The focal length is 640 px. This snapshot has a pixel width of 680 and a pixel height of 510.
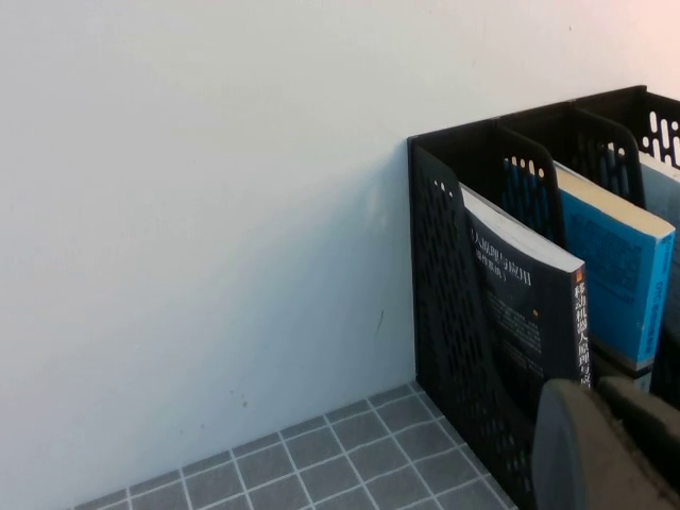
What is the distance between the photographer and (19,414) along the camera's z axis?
1.797ft

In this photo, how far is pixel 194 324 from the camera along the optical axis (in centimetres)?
57.8

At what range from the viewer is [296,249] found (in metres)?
0.59

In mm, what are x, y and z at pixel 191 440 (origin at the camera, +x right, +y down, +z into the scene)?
(-142, 174, 634)

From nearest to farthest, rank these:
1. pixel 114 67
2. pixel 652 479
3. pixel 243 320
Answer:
pixel 652 479, pixel 114 67, pixel 243 320

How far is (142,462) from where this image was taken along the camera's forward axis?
622 millimetres

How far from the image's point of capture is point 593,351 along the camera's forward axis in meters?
0.53

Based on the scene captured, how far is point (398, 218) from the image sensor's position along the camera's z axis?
0.62 metres

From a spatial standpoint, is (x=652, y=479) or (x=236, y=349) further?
(x=236, y=349)

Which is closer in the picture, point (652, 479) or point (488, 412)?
point (652, 479)

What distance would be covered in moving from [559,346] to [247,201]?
0.897ft

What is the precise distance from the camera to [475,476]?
601 mm

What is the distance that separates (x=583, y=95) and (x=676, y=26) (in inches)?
4.75

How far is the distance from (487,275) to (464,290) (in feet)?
0.19

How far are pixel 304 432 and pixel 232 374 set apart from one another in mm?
109

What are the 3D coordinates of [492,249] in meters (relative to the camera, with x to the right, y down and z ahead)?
(0.116, -0.011, 0.475)

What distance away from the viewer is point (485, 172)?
1.982 feet

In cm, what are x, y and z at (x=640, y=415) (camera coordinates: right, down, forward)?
(4.4, 2.2, 9.4)

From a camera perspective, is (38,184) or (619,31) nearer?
(38,184)

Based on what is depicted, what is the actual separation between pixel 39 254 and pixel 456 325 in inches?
14.03

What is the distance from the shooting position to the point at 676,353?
53.1 cm

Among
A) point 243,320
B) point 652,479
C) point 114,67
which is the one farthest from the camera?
point 243,320

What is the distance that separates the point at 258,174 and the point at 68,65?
163 mm
